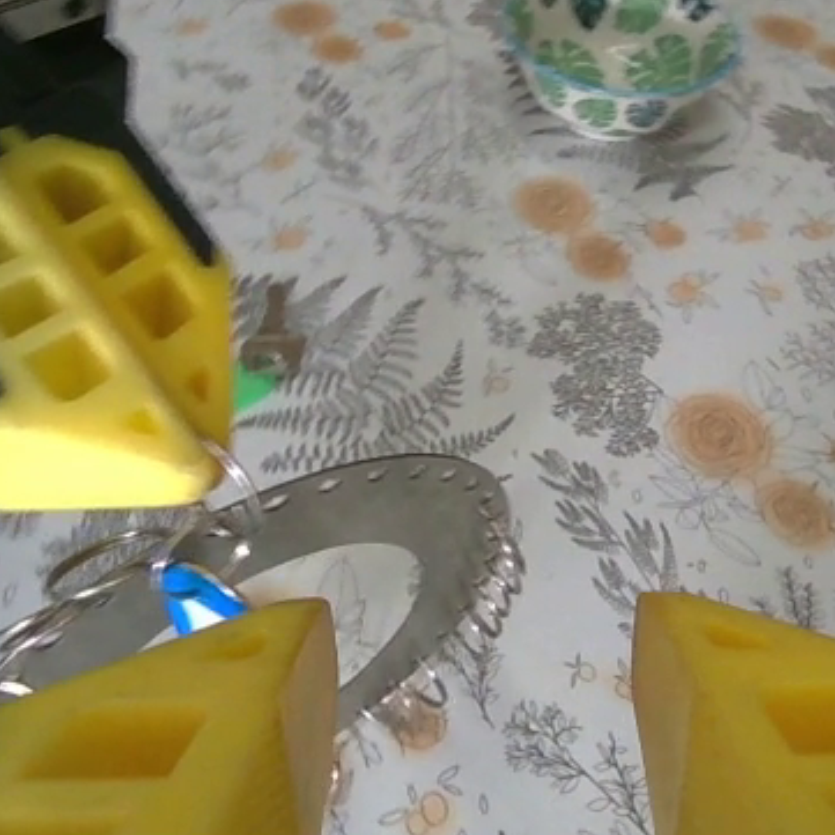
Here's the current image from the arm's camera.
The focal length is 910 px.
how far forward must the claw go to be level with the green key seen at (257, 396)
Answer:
24.2cm forward.
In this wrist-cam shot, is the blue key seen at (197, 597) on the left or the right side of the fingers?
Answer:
Pretty sure it's left.
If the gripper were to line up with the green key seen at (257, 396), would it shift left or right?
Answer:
I'd say left.
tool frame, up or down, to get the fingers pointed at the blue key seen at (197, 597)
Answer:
The gripper should go down.
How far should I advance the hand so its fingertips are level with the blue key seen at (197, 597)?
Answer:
Approx. 4.9cm.
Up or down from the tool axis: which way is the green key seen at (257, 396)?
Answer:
Shift down.
